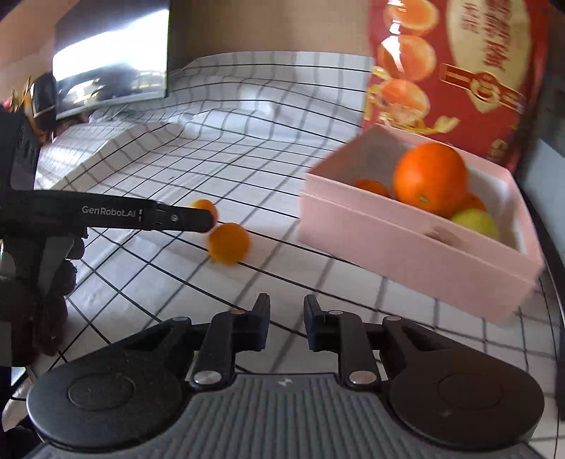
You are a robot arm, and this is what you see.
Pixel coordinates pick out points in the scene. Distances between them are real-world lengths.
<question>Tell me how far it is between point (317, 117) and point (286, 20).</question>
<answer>217mm</answer>
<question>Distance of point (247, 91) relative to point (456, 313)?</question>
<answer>476mm</answer>
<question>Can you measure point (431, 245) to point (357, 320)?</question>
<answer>107mm</answer>
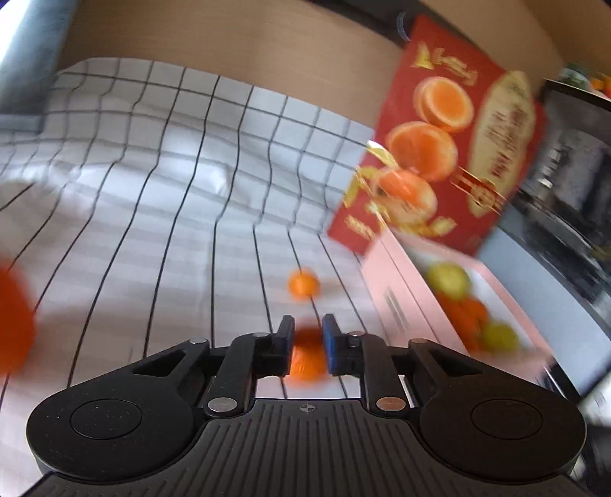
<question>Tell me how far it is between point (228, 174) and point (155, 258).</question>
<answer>128mm</answer>
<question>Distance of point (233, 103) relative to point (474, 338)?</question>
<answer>388mm</answer>
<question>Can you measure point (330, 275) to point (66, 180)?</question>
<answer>325mm</answer>
